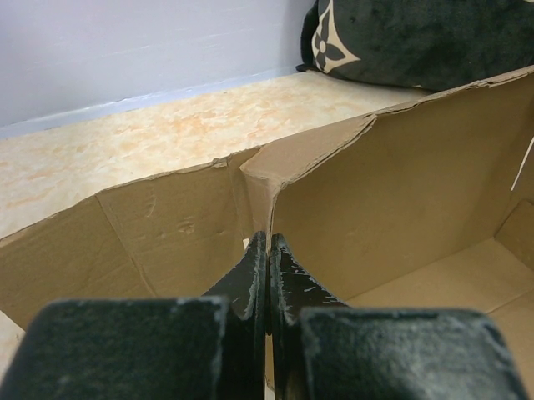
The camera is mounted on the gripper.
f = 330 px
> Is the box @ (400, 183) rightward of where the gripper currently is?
Yes.
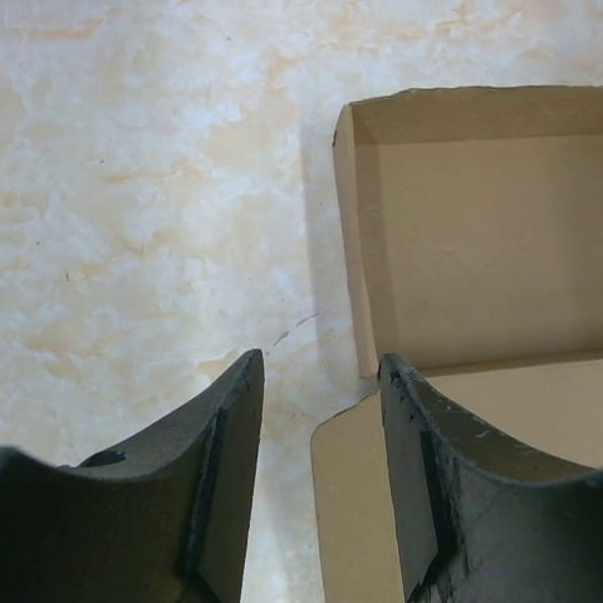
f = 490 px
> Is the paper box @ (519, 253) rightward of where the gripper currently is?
Yes.
